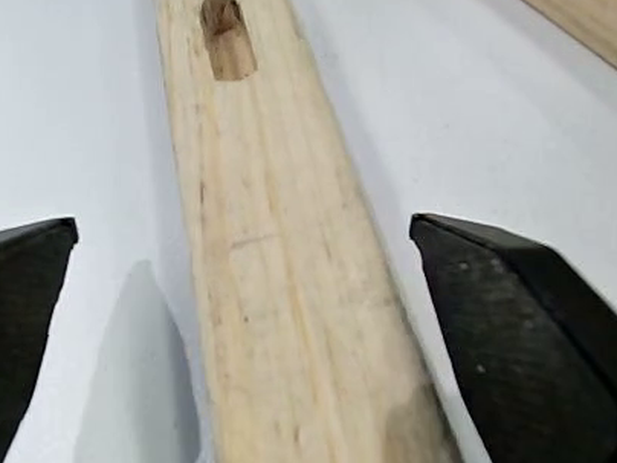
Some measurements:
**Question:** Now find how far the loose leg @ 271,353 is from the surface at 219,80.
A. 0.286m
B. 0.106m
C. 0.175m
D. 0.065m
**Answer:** D

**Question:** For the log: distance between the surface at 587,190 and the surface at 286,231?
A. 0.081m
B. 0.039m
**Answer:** A

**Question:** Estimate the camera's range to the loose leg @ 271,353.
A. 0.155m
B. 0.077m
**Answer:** B

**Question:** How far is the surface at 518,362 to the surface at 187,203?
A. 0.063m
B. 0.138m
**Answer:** A

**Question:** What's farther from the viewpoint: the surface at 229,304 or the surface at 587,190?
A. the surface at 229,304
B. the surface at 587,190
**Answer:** B

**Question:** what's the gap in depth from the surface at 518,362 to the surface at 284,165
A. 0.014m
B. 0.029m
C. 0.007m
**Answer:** B

